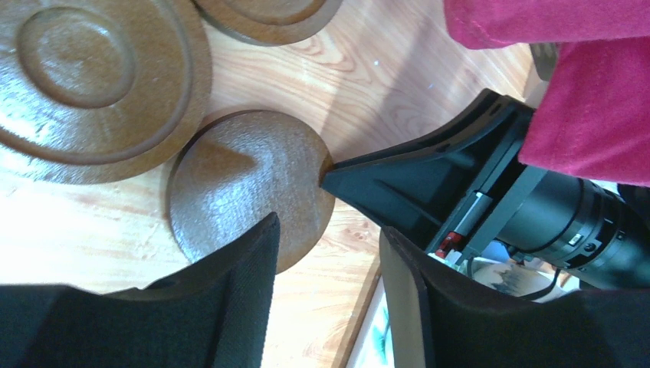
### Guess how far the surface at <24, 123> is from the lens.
approx. 135 millimeters

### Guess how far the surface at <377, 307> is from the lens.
approx. 301 millimeters

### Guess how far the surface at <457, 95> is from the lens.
approx. 304 millimeters

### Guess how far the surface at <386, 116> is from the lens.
approx. 260 millimeters

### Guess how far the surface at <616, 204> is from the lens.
approx. 184 millimeters

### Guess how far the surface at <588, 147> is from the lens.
approx. 131 millimeters

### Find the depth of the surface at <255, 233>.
approx. 121 millimeters

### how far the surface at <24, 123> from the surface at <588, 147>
approx. 230 millimeters

